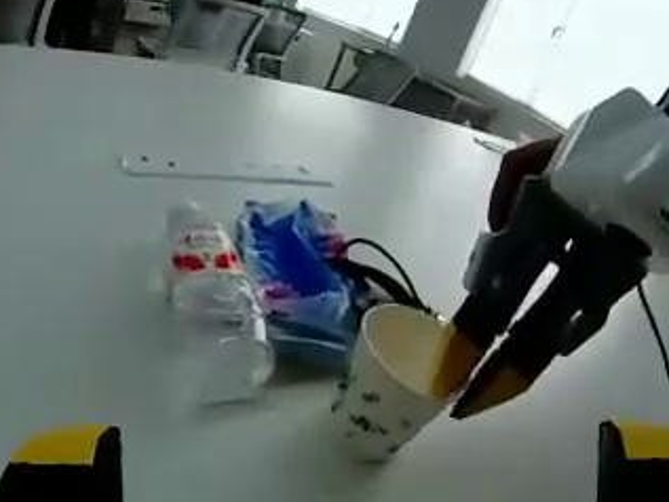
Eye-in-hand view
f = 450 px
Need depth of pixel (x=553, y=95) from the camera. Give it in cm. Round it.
Close to 237 cm.
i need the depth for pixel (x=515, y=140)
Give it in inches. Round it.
Approximately 101 in.
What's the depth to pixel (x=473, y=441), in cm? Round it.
The depth is 30 cm.
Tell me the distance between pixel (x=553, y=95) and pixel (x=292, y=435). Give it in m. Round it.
Close to 2.73 m.
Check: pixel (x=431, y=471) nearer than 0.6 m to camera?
Yes
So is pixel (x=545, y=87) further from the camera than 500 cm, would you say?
No
